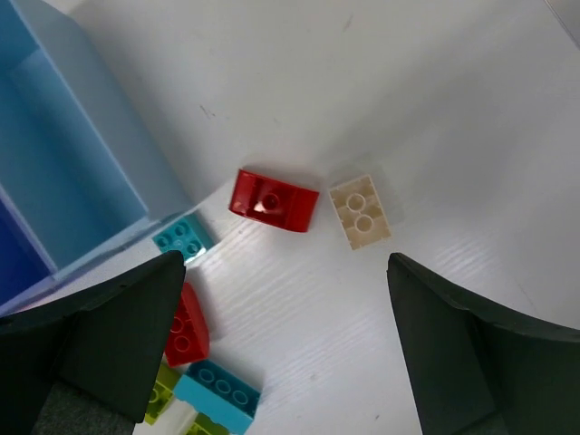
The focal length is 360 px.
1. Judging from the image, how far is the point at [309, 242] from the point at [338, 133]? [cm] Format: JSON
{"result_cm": 8.5}
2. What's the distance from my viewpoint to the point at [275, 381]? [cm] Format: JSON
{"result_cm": 29.2}
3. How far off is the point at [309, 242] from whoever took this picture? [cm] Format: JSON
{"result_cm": 27.5}
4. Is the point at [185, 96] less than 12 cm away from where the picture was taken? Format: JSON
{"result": false}
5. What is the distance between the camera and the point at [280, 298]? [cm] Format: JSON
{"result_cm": 28.3}
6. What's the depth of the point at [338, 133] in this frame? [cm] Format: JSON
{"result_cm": 26.3}
